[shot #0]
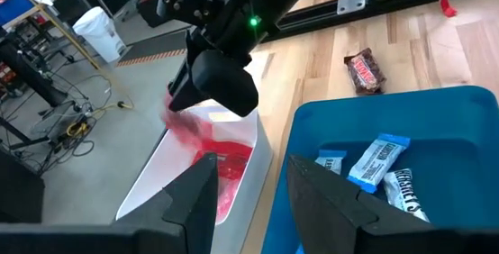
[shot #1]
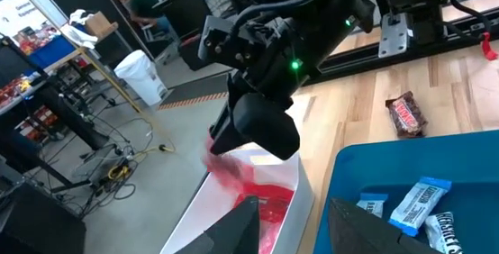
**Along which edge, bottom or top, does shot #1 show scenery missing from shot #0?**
Top

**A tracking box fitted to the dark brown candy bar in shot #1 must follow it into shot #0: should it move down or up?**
Up

